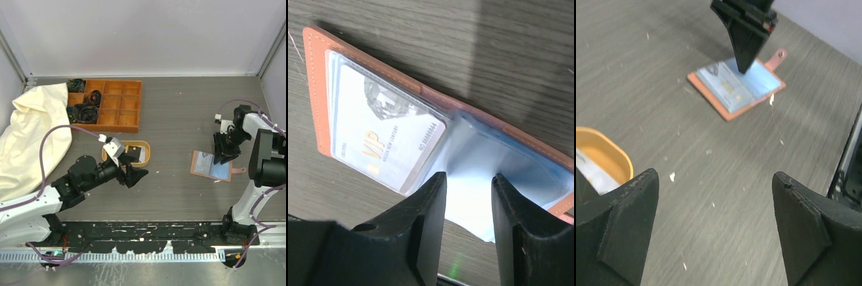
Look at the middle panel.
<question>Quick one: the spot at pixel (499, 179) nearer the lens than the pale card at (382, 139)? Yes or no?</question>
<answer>Yes.</answer>
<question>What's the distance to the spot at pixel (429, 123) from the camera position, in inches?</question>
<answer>5.1 inches.</answer>
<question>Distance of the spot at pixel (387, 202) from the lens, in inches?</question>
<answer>9.3 inches.</answer>
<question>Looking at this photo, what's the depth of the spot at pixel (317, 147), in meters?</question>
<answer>0.215 meters.</answer>
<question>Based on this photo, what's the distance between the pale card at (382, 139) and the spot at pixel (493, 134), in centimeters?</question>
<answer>6.3 centimeters.</answer>
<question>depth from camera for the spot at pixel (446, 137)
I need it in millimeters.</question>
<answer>134 millimeters.</answer>
